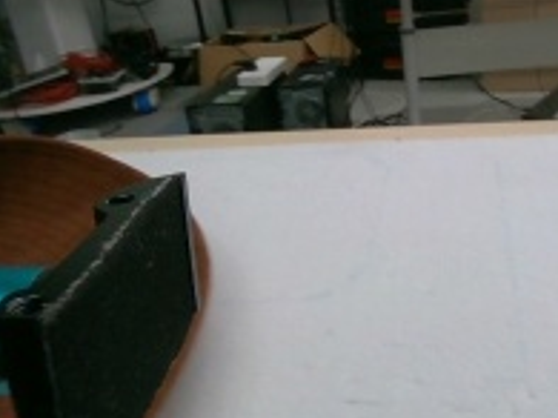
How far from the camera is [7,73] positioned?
2983 mm

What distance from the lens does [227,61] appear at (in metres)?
2.816

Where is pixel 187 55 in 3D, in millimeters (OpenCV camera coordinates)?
(-469, -811, 3360)

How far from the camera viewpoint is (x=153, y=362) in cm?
9.0

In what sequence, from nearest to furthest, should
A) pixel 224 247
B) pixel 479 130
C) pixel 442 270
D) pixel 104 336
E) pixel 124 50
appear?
pixel 104 336, pixel 442 270, pixel 224 247, pixel 479 130, pixel 124 50

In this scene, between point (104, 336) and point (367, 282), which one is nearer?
point (104, 336)

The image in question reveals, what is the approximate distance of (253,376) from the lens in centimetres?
25.3

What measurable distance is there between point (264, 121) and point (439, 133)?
1.330m

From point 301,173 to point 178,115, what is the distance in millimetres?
2581

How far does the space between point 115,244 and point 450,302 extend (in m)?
0.216

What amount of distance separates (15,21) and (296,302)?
3.043 meters

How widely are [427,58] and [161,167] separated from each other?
61.37 inches

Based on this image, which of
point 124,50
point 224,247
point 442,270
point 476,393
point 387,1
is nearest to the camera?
point 476,393

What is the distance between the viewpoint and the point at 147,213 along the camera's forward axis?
8.9 cm

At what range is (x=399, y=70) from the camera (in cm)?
292.1

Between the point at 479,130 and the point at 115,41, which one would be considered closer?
the point at 479,130

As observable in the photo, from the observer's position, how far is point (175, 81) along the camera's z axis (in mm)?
3434

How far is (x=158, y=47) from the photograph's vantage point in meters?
3.465

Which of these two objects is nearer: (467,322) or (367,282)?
(467,322)

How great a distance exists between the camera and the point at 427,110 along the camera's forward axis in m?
2.519

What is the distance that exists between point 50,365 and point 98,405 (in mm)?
11

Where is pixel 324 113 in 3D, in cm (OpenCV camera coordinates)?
(13.9, -28.4, 183.1)

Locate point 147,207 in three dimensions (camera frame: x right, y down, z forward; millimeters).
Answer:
(-18, 0, 89)
